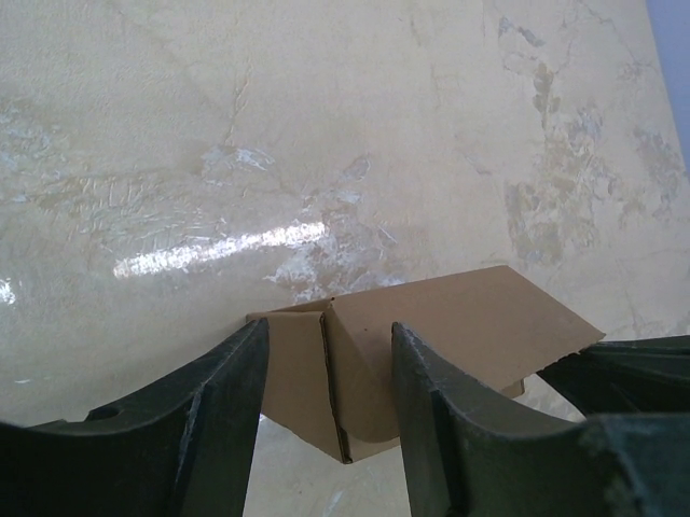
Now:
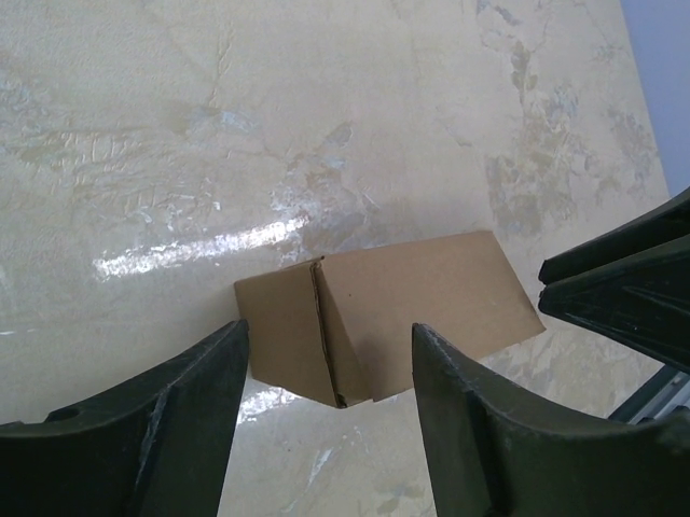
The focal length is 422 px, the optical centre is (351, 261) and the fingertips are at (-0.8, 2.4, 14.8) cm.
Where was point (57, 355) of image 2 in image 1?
[72, 402]
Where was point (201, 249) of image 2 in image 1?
[215, 290]
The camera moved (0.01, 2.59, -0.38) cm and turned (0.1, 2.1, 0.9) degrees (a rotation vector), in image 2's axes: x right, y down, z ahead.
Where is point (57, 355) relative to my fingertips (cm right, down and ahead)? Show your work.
Match in image 1: (72, 402)
Lens distortion: small
Corrected for the turn = (72, 402) rotated by (-0.1, -2.1, -0.9) degrees = (51, 411)
Disparity in y = 411 - 355 = 56 px
Pixels from centre = 411 - 261 = 150 px
Depth = (focal length * move down - pixels from centre * move ahead) / disparity = (422 * 2.59 - 150 * (-0.38)) / 56 = (1092.98 - (-57)) / 56 = 1149.98 / 56 = 20.5 cm
Right of the camera: about -14.5 cm
Down from the camera: about 4.6 cm
Offset = (right, down, depth) - fingertips = (-14.5, 4.6, 20.5) - (-0.8, 2.4, 14.8) = (-13.7, 2.2, 5.7) cm
Between the fingers? no
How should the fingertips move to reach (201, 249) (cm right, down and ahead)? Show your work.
Match in image 1: (215, 290)
Lens distortion: small
Corrected for the turn = (215, 290) rotated by (-0.1, -2.1, -0.9) degrees = (198, 293)
Disparity in y = 293 - 249 = 44 px
Pixels from centre = 293 - 261 = 32 px
Depth = (focal length * move down - pixels from centre * move ahead) / disparity = (422 * 2.59 - 32 * (-0.38)) / 44 = (1092.98 - (-12.16)) / 44 = 1105.14 / 44 = 25.1 cm
Right of the camera = (x - centre x) * depth / focal length = (201 - 351) * 25.1 / 422 = -8.9 cm
Down from the camera = (y - centre y) * depth / focal length = (249 - 261) * 25.1 / 422 = -0.7 cm
Offset = (right, down, depth) - fingertips = (-8.9, -0.7, 25.1) - (-0.8, 2.4, 14.8) = (-8.1, -3.1, 10.3) cm
Between the fingers? no
